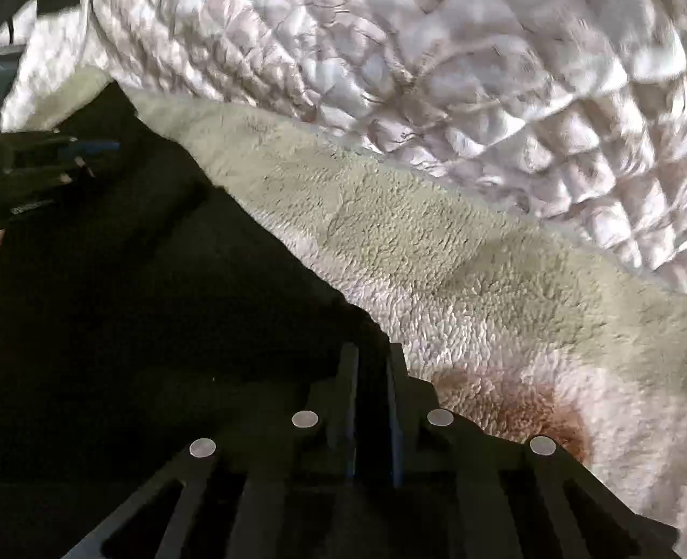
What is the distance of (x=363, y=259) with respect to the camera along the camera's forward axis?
0.120m

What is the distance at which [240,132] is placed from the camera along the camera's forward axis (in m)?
0.156

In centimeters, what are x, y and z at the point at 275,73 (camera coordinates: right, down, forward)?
(-4.4, -12.4, 17.0)

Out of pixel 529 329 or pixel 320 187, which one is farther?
pixel 320 187

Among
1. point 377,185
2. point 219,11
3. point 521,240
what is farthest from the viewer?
point 219,11

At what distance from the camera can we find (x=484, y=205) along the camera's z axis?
0.412 ft

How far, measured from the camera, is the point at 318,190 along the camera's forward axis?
13.7 cm

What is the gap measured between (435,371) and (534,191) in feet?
0.299

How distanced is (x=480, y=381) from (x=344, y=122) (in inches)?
5.23

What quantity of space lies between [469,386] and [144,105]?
0.275 meters

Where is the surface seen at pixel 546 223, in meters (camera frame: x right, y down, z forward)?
(0.082, -0.022, 0.115)

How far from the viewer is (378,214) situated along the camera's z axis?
0.128 metres

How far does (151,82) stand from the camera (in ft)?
0.706

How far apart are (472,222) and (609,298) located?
0.064m

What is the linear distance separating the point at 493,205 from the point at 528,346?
61 millimetres

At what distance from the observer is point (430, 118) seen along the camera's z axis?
15.1 centimetres

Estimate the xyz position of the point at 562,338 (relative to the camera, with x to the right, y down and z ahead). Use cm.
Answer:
(7.4, 2.1, 9.3)

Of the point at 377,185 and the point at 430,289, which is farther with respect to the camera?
the point at 377,185

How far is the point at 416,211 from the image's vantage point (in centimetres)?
12.8

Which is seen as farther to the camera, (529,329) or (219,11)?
(219,11)

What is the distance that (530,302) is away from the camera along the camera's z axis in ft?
0.334

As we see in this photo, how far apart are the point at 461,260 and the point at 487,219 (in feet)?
0.075

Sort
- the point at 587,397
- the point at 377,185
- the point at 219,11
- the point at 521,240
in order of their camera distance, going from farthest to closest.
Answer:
1. the point at 219,11
2. the point at 377,185
3. the point at 521,240
4. the point at 587,397
